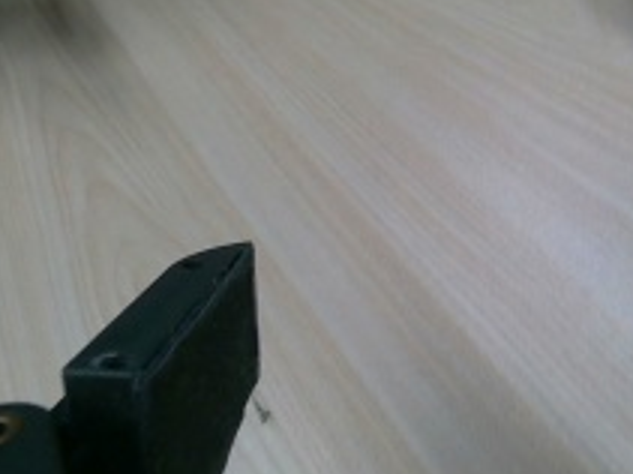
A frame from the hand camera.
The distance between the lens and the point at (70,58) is 0.31 metres.
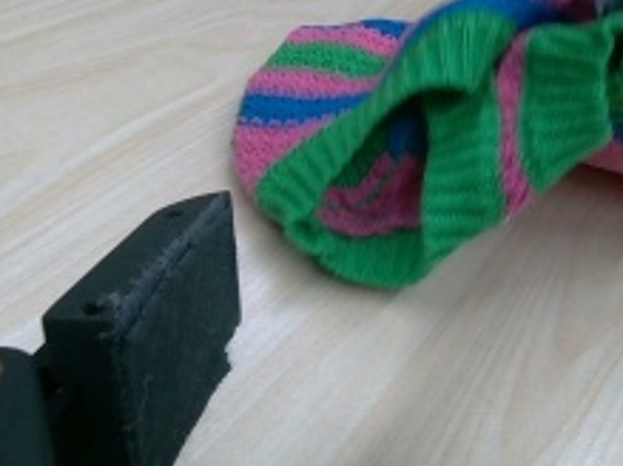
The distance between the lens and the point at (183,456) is 0.15 metres.
